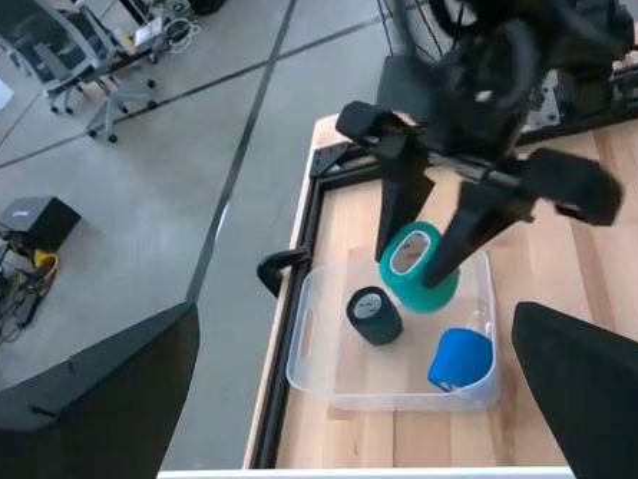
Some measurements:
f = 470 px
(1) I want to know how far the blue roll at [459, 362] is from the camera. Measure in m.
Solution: 0.419 m
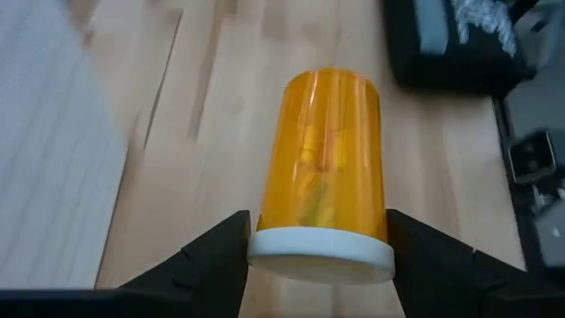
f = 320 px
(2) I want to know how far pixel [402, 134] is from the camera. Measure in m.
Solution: 0.320 m
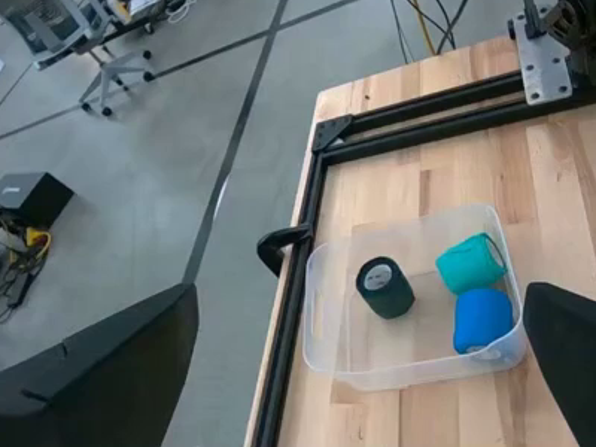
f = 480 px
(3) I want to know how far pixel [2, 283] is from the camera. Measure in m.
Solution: 2.719 m
